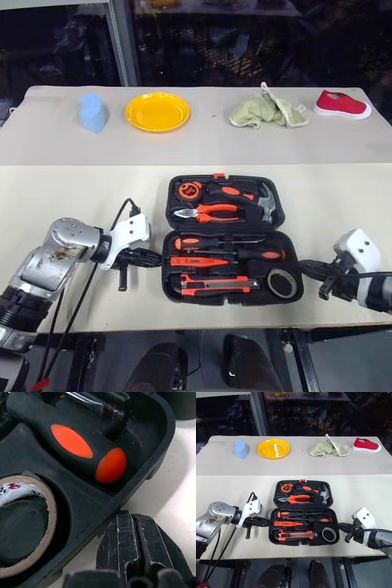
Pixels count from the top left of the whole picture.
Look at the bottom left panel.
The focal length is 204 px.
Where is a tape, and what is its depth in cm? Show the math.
Position in the image: (6, 523)
Endpoints: (7, 477), (7, 576)
Size in pixels = 576 - 477 = 99 px
True size: about 4.8 cm
Depth = focal length * true size / size in pixels = 204 * 4.8 / 99 = 9.9 cm
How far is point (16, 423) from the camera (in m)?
0.131
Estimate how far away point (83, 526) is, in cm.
9.4
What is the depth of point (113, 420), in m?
0.128
